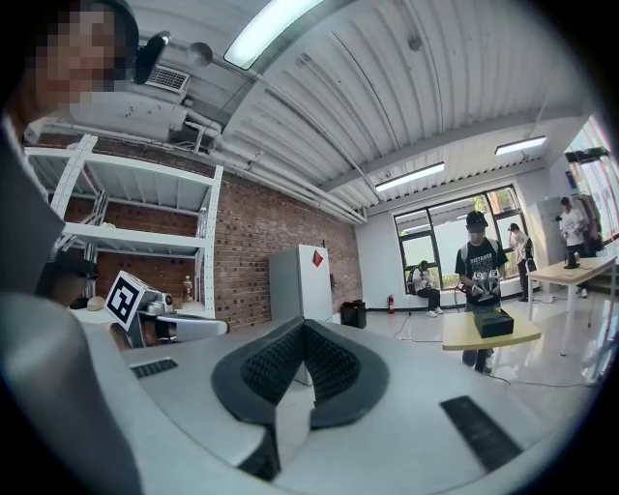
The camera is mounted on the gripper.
Which of the surface at (400,319) or the surface at (251,151) is the shorter distance from the camera?
surface at (251,151)
How far is the surface at (427,219) from where the picture was taken? (in feet)
10.3
Let me know the depth of the surface at (436,186). (in feet)
8.9
So how far away from us is the surface at (261,187) in this picture? (in feet)
6.4
Which one is more distant from the lens: the surface at (217,218) or the surface at (327,175)?
surface at (327,175)
Straight-line distance, the surface at (400,319) to the surface at (261,187)? (in feet)
11.7
